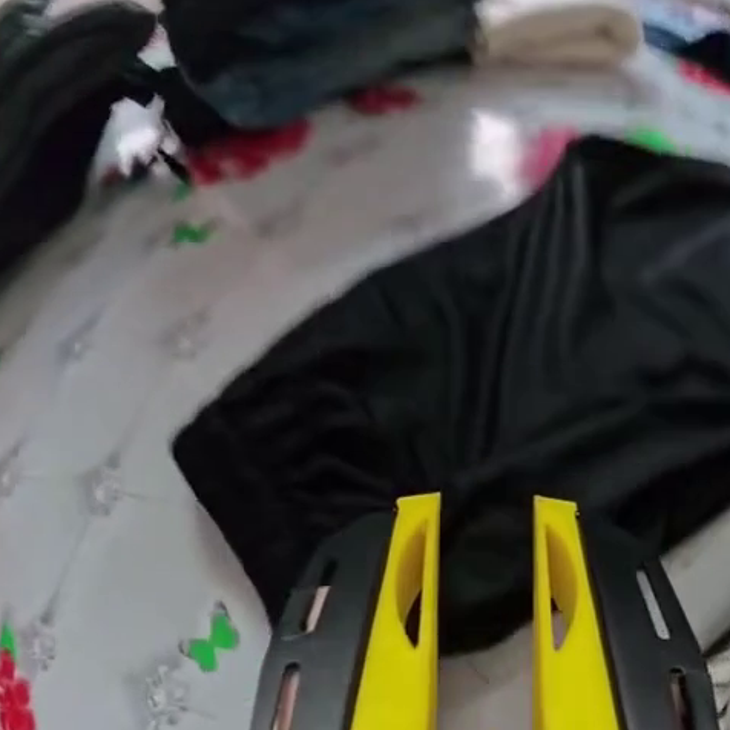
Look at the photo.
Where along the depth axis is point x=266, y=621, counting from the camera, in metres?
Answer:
0.208 metres or so.
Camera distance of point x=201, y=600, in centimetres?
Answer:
About 21.8 centimetres.
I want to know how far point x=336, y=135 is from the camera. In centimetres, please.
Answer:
Approximately 46.3 centimetres.
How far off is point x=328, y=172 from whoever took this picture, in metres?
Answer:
0.421 metres.
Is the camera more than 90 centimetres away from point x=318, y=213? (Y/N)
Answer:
N.
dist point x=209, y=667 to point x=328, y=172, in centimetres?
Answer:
My estimate is 41.3 centimetres.
